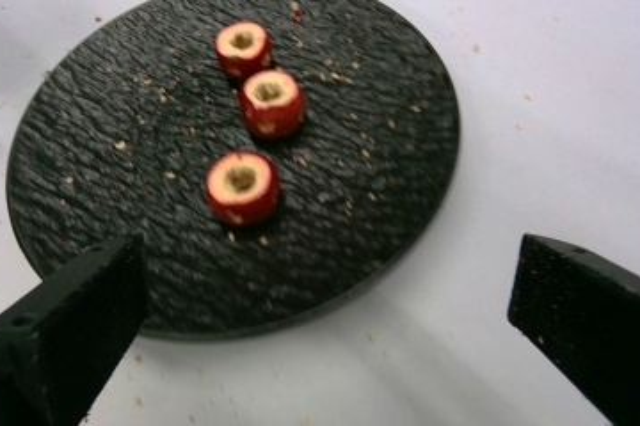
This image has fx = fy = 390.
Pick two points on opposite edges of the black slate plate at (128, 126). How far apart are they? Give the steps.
Actual size ≈ 19.8 cm
Opposite edges: (9, 169), (452, 169)
Size in pixels = 452 - 9 = 443 px
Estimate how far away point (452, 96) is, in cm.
17.3
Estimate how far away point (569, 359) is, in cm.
7.7
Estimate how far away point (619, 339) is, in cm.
6.6
